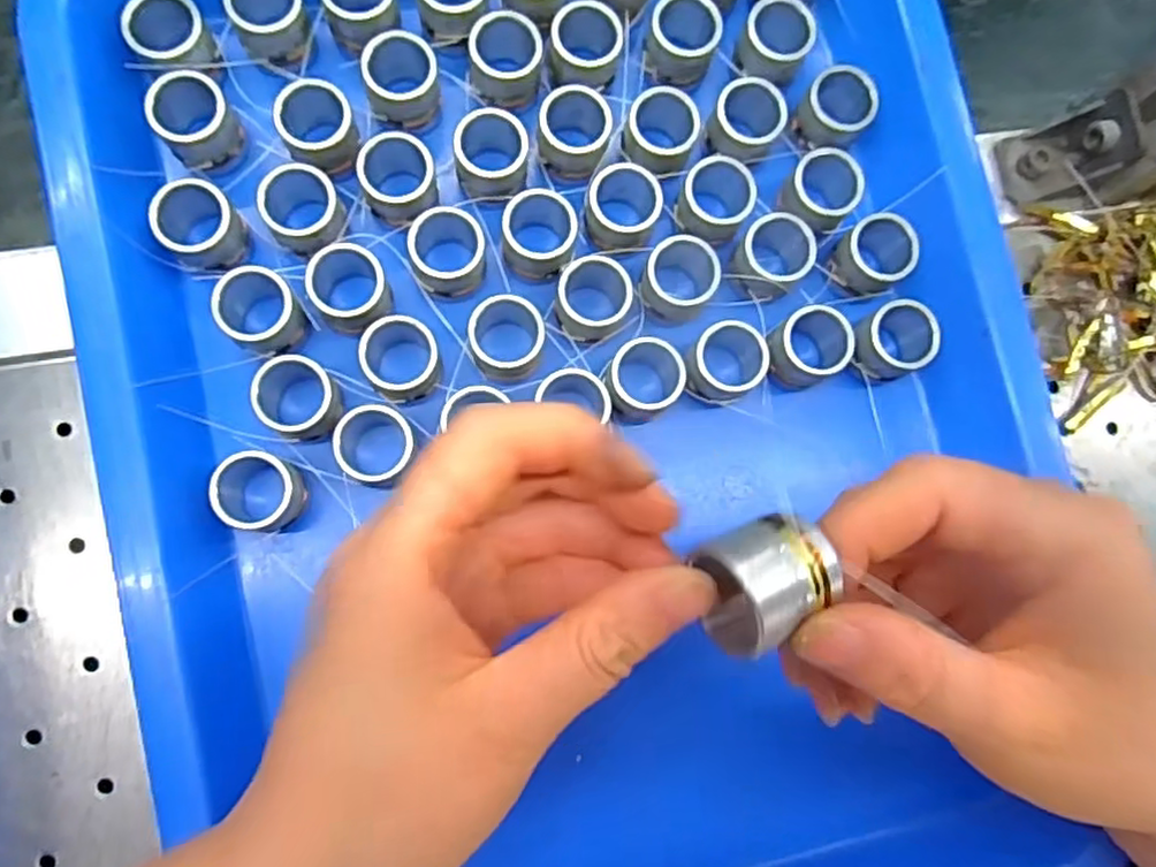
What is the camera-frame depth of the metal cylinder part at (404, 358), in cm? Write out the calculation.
Opposite edges: (399, 314), (399, 401)
True size across the line of sight ≈ 2.9 cm
Apparent size = 401 − 314 = 87 px
Focal length ≈ 750 px
Depth = focal length × true size / apparent size = 750 × 2.9 / 87 = 25.0 cm
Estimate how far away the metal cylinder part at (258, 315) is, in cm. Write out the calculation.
Opposite edges: (210, 309), (303, 310)
True size across the line of sight ≈ 3.0 cm
Apparent size = √((303 − 210)² + (310 − 309)²) = 93 px
Depth = focal length × true size / apparent size = 750 × 3.0 / 93 = 24.2 cm
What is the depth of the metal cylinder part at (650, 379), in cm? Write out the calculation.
Opposite edges: (645, 336), (645, 421)
True size across the line of sight ≈ 2.9 cm
Apparent size = 421 − 336 = 85 px
Depth = focal length × true size / apparent size = 750 × 2.9 / 85 = 25.6 cm
